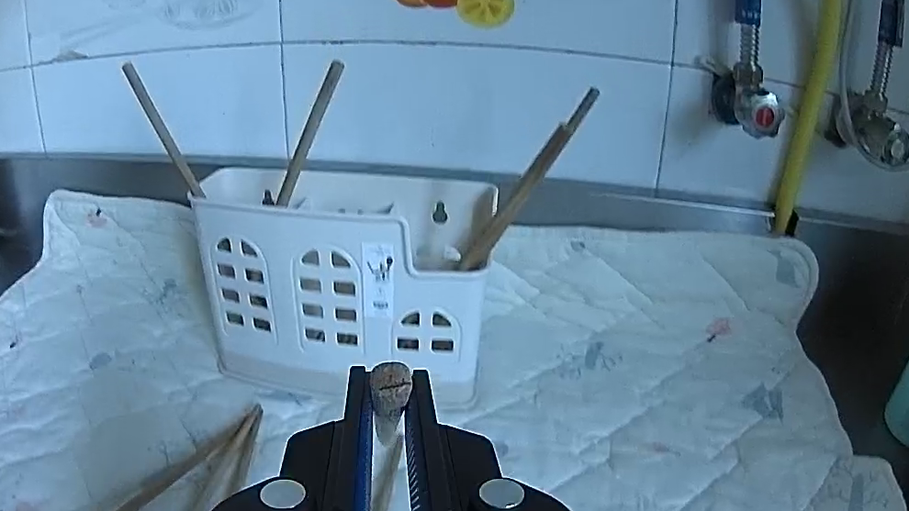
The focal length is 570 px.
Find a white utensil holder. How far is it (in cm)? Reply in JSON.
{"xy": [338, 280], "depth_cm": 34.5}
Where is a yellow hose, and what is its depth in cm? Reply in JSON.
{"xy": [818, 77], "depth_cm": 33.9}
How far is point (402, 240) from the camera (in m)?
0.325
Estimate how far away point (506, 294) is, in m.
0.477
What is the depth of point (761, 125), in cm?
32.8
